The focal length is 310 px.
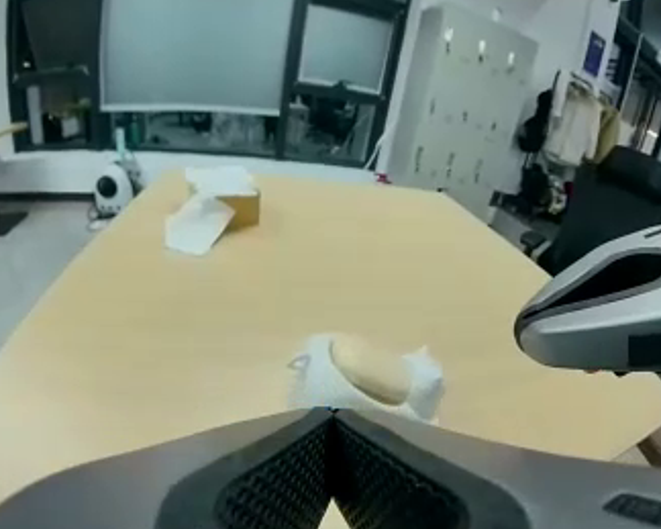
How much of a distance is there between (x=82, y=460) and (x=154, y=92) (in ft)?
9.327

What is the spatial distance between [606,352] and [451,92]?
2.335 meters

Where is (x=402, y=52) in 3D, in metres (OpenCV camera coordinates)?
(0.612, -1.794, 2.254)

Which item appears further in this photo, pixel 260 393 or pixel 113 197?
pixel 113 197

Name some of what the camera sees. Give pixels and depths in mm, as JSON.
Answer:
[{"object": "white folded sheet", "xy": [196, 229], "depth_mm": 516}, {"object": "little cardboard box", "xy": [239, 209], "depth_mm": 577}]

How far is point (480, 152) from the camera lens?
2210 millimetres

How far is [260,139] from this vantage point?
2.622 metres

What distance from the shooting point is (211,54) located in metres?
2.113

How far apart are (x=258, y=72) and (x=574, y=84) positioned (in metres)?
2.936

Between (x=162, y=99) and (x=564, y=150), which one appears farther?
(x=564, y=150)

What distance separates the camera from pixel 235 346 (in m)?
0.347

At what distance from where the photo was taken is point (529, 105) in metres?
2.460

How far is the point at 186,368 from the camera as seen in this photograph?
307 mm

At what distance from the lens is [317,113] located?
8.454 ft

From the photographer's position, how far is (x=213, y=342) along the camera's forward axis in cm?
34.6

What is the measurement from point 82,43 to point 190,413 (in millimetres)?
3114

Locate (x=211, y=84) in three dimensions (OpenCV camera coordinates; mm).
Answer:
(-992, -1494, 2245)
